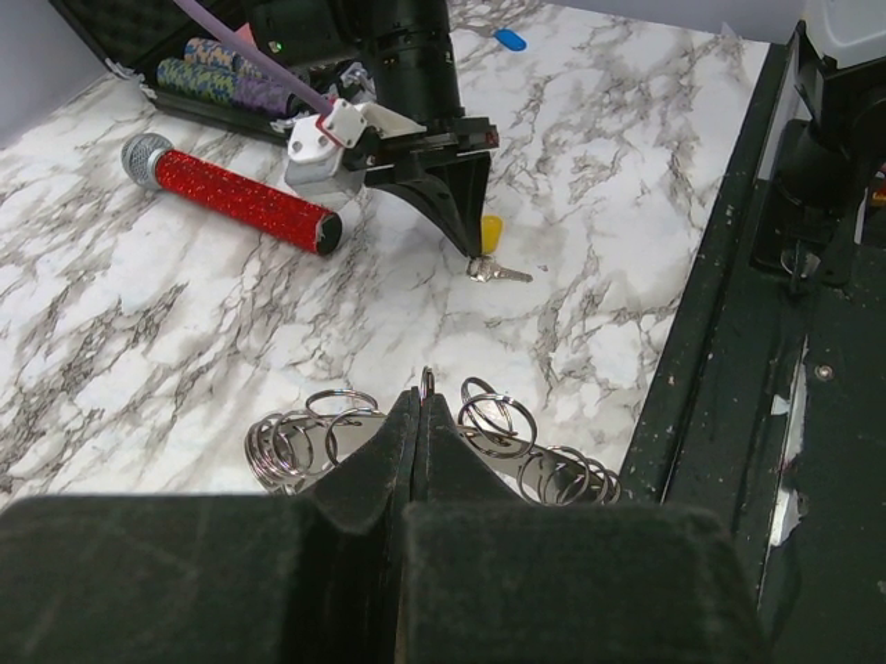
Q1. After exchanging the two side halves of this picture, would the right half contain the silver cap @ [140, 155]?
A1. yes

Q2. Suppose two copies of the red cylinder @ [281, 215] slid sideways at the same speed in opposite directions. Which way, left or right, is the one that exits the photo first going?
A2. left

Q3. In top-left-origin pixel coordinates, would checking whether the y of the silver key @ [485, 269] exceeds the y of the silver cap @ [140, 155] return true?
A3. yes

Q4. For a grab at the centre of this view, which way should the robot correct to get the red cylinder @ [281, 215], right or left?
A4. left

Q5. Which is nearer the right edge of the frame, the silver key @ [485, 269] or the silver cap @ [140, 155]?
A5. the silver key

